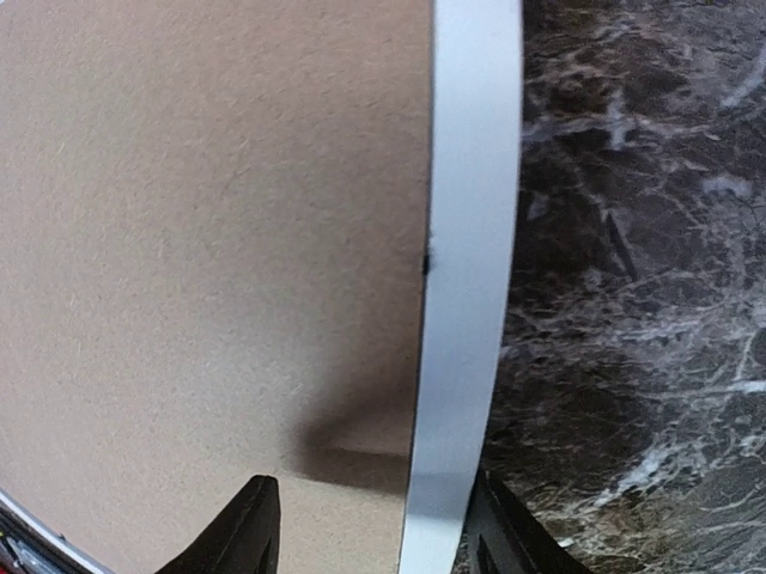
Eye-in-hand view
If the end effector should aim straight at the cardboard at pixel (x=213, y=172), what in-plane move is needed? Use inches. Use a full sentence.
=> To face the cardboard at pixel (x=213, y=172) head-on, the hand should translate 1.6 in to the left and 2.9 in up.
How far ahead along the tool axis is the cardboard at pixel (x=213, y=172) from the TCP? Use inches. Use a full sentence.
=> Depth-wise, along the approach, the cardboard at pixel (x=213, y=172) lies in front of the fingers by 1.4 in.
